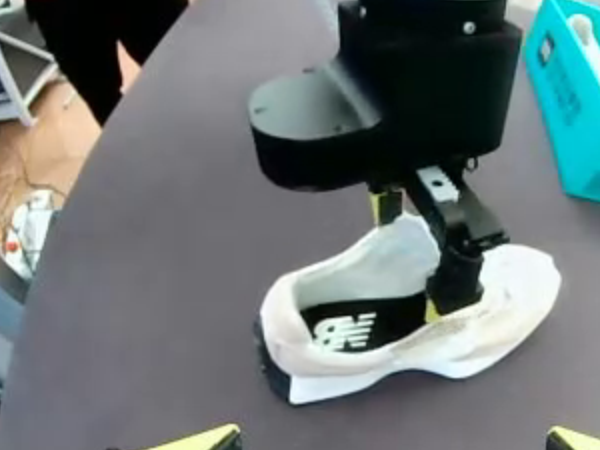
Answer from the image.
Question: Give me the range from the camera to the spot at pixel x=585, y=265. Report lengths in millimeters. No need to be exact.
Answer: In camera coordinates, the spot at pixel x=585, y=265 has a depth of 411 millimeters.

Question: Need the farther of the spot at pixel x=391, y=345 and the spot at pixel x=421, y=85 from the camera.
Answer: Between the spot at pixel x=391, y=345 and the spot at pixel x=421, y=85, the greater distance from the camera belongs to the spot at pixel x=391, y=345.

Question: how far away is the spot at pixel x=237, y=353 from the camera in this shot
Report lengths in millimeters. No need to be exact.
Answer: Measured from the camera, the spot at pixel x=237, y=353 is 377 millimeters away.

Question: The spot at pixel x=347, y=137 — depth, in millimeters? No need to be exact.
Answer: Seen from the camera, the spot at pixel x=347, y=137 lies at a depth of 160 millimeters.

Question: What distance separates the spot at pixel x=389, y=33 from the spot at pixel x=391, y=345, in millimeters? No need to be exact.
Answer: Between the spot at pixel x=389, y=33 and the spot at pixel x=391, y=345, the distance is 237 millimeters.

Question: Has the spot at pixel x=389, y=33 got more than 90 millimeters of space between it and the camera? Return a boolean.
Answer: true

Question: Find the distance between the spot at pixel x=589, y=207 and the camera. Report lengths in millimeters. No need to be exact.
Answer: From where the picture was taken, the spot at pixel x=589, y=207 is about 460 millimeters away.

